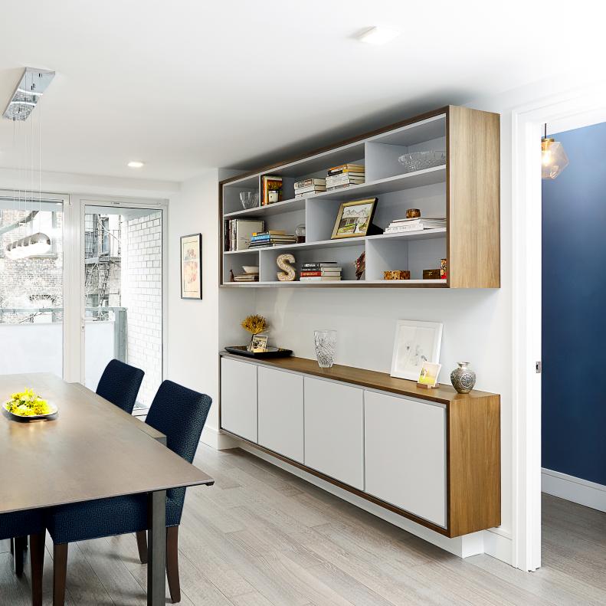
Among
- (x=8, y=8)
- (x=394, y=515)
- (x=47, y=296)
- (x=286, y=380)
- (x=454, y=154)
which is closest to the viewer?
(x=8, y=8)

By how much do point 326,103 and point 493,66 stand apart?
0.92m

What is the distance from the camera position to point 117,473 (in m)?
2.05

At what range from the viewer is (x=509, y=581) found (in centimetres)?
287

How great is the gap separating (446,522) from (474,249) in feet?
4.35

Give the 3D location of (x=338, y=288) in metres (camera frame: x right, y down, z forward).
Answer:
(0.24, -0.10, 4.17)

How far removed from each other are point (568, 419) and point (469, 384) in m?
1.32

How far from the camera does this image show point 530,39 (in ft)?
8.03

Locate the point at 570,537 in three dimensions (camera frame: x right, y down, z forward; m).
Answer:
(1.45, 1.27, 3.36)

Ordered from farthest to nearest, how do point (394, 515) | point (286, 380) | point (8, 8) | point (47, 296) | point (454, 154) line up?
1. point (47, 296)
2. point (286, 380)
3. point (394, 515)
4. point (454, 154)
5. point (8, 8)

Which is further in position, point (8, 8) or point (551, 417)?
point (551, 417)

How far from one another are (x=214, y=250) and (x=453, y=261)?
2.74 meters

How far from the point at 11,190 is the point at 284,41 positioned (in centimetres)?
410

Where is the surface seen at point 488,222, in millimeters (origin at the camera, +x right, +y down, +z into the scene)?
(919, -399, 3078)

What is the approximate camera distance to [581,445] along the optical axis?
392cm

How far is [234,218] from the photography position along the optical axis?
5062 millimetres

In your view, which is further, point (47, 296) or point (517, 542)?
point (47, 296)

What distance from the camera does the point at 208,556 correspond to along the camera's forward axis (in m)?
3.15

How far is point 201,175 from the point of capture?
18.0 ft

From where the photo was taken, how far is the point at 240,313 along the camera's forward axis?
5.30 m

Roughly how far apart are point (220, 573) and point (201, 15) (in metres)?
2.43

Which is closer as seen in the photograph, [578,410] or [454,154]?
[454,154]

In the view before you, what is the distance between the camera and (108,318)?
6.23 meters
